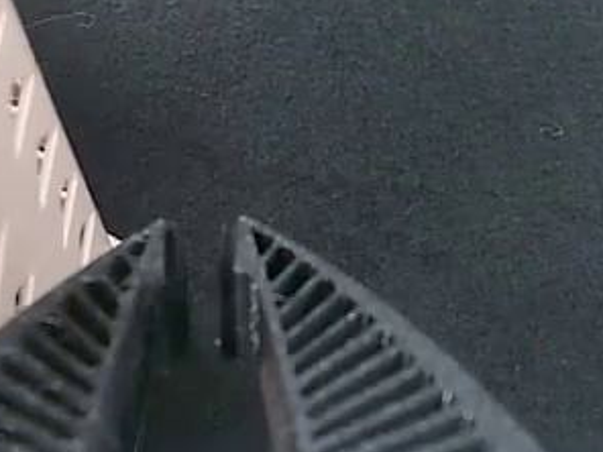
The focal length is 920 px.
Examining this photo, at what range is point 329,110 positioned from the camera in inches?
10.54

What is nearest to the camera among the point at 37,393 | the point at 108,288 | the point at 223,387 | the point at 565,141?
the point at 37,393

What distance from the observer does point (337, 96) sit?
270 millimetres

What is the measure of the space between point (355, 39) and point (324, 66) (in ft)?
0.05

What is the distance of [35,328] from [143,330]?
1.4cm

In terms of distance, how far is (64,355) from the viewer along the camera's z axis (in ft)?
0.35

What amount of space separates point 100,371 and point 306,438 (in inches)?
0.97

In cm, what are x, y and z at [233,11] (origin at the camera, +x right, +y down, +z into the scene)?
(-2.2, -6.8, 28.9)

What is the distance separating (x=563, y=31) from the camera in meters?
0.28

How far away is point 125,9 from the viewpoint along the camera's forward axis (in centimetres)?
29.1

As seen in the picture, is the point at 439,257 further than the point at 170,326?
Yes

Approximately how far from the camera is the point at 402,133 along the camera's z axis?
26.3 centimetres

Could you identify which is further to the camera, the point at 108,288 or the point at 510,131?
the point at 510,131

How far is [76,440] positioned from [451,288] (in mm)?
154

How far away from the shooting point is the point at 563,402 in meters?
0.22

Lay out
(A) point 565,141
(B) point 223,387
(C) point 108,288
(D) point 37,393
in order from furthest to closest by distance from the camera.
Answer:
(A) point 565,141 → (B) point 223,387 → (C) point 108,288 → (D) point 37,393

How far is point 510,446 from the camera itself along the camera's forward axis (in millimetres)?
95

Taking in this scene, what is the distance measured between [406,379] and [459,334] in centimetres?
12.9

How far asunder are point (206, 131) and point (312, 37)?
0.05m

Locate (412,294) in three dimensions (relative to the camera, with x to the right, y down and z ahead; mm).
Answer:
(28, 17, 235)

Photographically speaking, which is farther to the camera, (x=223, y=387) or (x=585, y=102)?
(x=585, y=102)

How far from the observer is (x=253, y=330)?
0.409ft

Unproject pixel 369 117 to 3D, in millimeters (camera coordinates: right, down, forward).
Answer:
(20, -31, 266)
